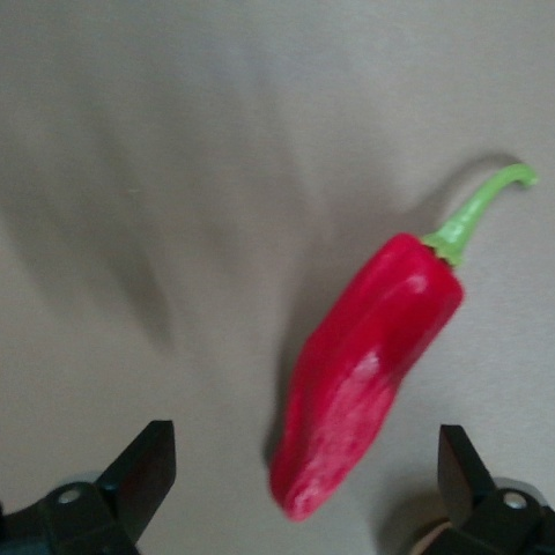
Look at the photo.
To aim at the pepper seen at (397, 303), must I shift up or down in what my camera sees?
To be aimed dead at the pepper seen at (397, 303), I should move in my camera view up.
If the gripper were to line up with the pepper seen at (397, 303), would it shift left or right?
Compared with the jaws, the pepper seen at (397, 303) is off to the right.
